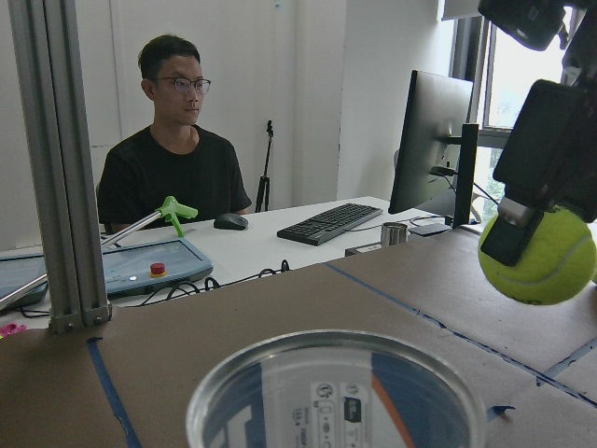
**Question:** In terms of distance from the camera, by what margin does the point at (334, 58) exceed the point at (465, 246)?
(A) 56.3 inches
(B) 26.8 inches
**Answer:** (A)

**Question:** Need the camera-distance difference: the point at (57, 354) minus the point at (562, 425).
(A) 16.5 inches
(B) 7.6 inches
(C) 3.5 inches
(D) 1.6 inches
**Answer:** (C)

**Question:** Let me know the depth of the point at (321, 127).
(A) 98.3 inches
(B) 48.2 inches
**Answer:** (A)

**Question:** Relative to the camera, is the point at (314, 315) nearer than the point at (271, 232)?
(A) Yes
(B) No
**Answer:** (A)

